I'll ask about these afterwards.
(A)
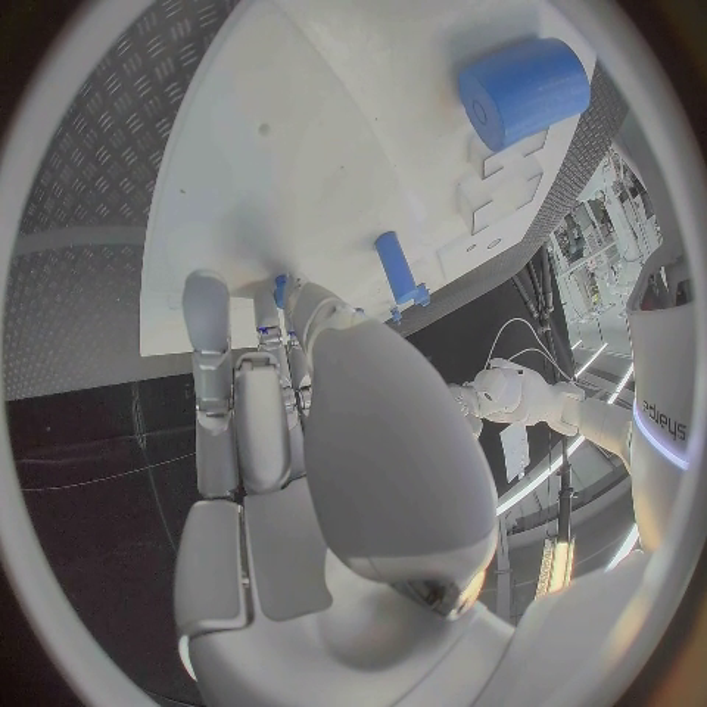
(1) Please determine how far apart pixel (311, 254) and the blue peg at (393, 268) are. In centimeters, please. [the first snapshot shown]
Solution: 5.6 centimetres.
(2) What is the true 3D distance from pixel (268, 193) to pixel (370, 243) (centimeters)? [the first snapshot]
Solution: 8.6 centimetres.
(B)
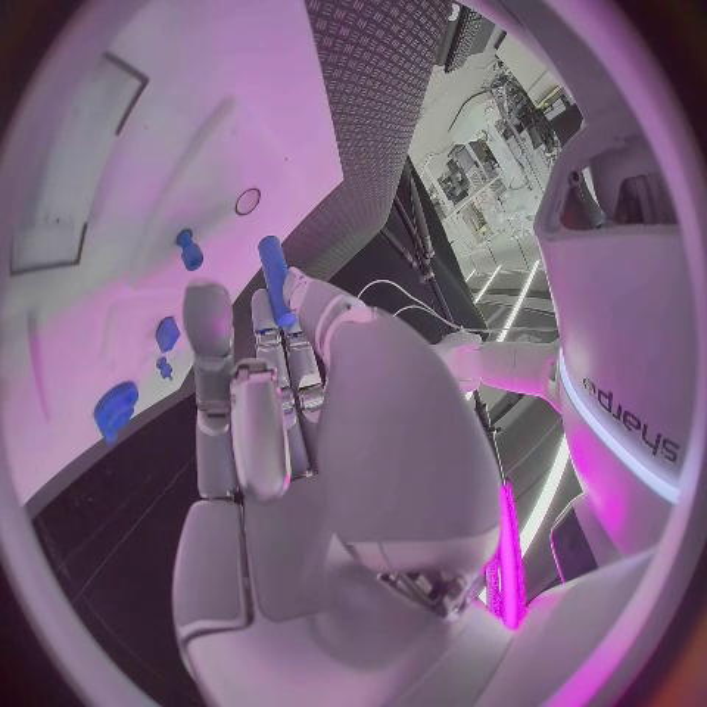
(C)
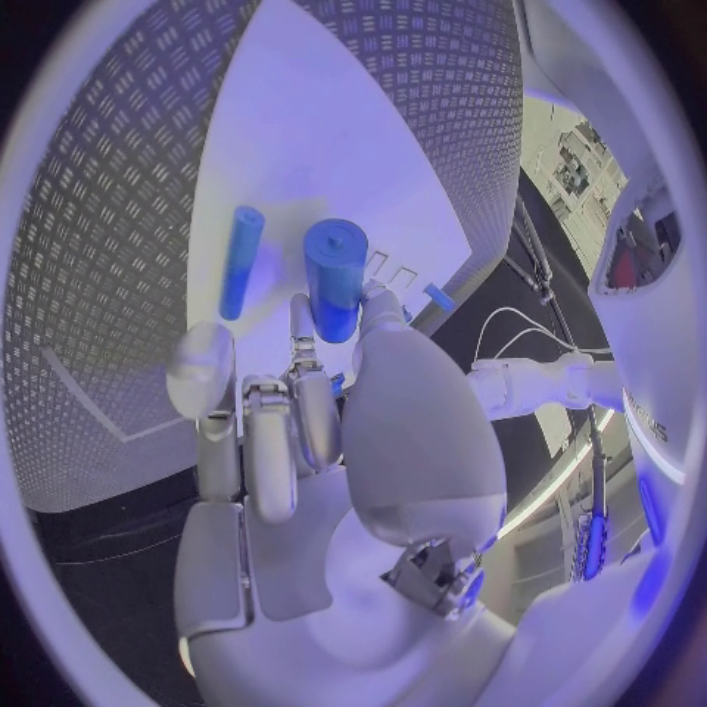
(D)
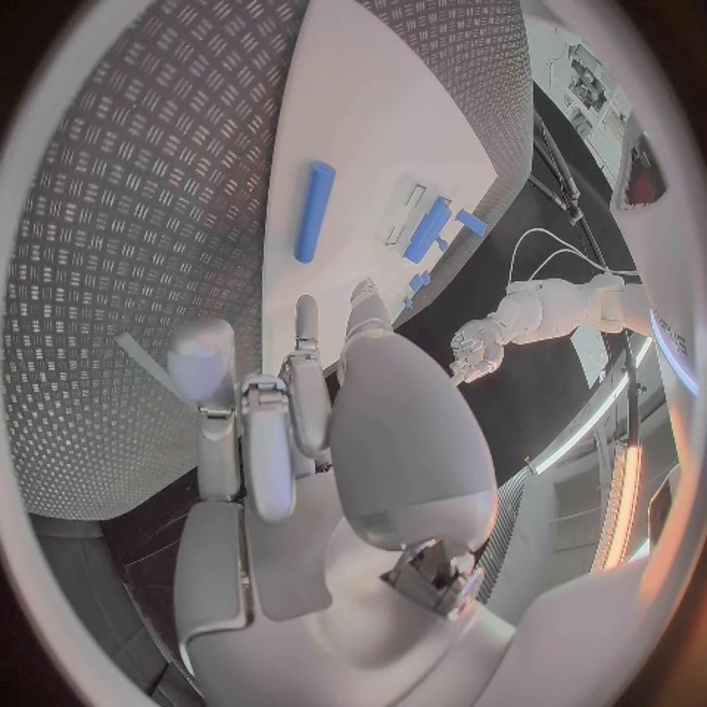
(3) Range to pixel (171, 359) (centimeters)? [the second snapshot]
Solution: 20.0 centimetres.
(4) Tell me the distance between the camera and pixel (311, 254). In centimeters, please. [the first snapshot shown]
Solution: 12.9 centimetres.
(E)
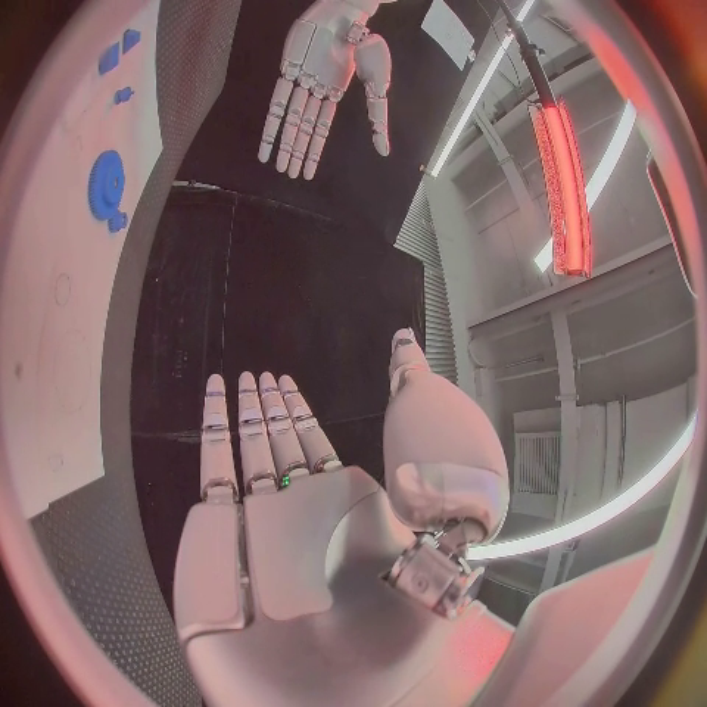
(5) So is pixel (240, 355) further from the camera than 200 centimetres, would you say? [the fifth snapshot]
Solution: Nope.
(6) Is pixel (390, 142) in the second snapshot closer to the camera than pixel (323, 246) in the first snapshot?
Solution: Nope.
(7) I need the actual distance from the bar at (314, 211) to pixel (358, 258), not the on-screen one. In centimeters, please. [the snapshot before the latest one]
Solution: 9.4 centimetres.
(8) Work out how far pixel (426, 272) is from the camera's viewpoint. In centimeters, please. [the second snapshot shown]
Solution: 61.1 centimetres.
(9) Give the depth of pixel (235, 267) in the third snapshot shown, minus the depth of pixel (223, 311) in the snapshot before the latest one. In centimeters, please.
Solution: -4.9 centimetres.
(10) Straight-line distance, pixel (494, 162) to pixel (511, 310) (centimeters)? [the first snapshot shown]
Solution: 79.3 centimetres.
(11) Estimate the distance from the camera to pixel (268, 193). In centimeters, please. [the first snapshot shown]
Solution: 7.7 centimetres.
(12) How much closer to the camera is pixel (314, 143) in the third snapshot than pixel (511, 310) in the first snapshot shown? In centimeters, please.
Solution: 55.6 centimetres.
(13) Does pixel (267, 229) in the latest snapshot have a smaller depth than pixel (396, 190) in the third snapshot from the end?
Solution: Nope.
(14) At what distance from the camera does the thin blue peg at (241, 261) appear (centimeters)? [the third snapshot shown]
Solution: 7.8 centimetres.
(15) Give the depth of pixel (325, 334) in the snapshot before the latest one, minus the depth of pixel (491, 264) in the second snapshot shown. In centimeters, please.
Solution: -351.7 centimetres.
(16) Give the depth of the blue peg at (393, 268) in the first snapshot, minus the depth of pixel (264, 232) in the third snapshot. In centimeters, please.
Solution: 3.0 centimetres.
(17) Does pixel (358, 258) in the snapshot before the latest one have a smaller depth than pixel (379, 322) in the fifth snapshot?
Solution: Yep.
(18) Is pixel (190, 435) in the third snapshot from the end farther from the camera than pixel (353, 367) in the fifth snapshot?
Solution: Nope.
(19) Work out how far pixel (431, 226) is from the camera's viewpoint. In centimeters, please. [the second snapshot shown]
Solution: 119.2 centimetres.
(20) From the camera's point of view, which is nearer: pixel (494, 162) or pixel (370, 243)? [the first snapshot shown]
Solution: Pixel (494, 162).
